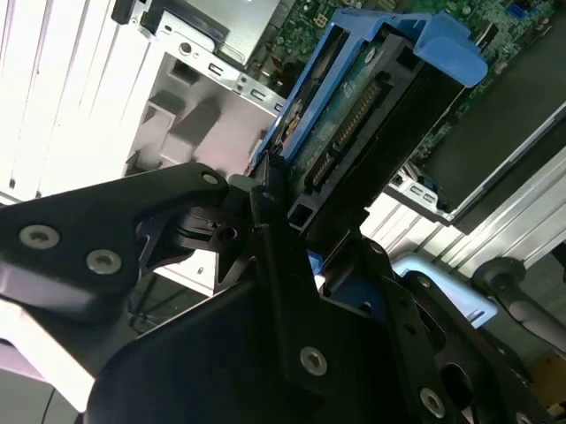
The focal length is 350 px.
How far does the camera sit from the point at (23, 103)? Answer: 18.5 in
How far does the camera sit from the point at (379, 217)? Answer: 21.2 in
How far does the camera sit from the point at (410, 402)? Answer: 2.6 in
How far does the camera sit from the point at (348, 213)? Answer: 5.0 in
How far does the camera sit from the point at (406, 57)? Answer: 4.1 in
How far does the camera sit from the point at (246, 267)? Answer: 3.8 in
